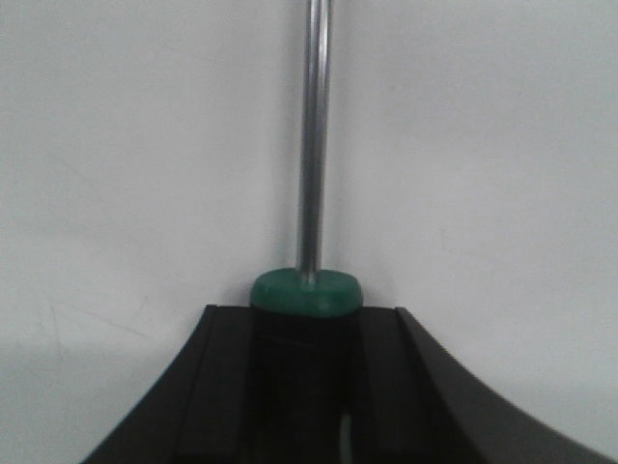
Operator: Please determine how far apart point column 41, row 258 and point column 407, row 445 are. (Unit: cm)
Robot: 9.8 centimeters
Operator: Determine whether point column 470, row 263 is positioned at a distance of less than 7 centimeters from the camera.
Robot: No
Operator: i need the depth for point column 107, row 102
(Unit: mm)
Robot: 114 millimeters
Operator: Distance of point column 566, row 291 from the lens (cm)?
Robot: 12.6 centimeters
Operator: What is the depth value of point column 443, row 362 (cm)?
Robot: 8.7 centimeters
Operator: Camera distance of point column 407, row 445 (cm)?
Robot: 7.2 centimeters
